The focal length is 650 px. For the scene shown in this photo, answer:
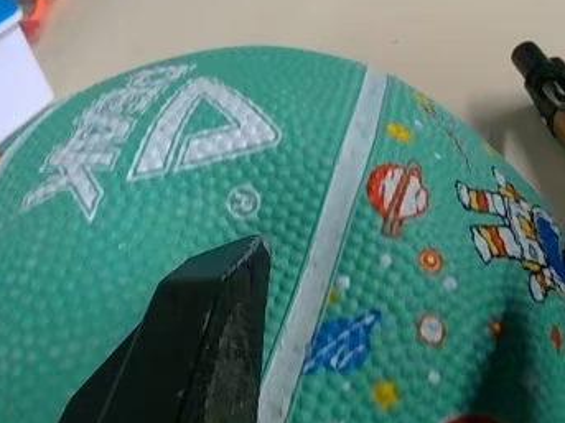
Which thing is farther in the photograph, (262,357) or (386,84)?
(386,84)

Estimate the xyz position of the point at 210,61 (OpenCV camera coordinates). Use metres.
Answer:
(-0.015, -0.031, 0.134)

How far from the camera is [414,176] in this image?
0.118m

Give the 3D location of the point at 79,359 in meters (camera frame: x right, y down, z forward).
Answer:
(-0.031, 0.023, 0.106)

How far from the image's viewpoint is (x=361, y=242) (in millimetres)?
109

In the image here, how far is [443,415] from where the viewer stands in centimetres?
9.9

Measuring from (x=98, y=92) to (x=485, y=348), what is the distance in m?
0.086

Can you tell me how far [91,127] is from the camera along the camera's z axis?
0.124 metres

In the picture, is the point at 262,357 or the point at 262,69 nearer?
the point at 262,357

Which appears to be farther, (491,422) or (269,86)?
(269,86)

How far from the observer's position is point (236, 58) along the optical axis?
0.459 ft

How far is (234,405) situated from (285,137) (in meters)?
0.056

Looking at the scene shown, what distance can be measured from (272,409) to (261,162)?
0.044 m

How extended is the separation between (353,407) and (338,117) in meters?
0.054

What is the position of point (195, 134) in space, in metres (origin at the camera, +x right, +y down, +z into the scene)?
(-0.016, -0.014, 0.121)

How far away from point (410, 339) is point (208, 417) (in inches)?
1.68

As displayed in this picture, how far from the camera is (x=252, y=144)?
0.122 meters

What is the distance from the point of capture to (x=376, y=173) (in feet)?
0.381

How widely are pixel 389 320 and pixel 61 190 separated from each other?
62 millimetres

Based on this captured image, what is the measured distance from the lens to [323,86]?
0.435 ft

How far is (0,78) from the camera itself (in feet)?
1.383
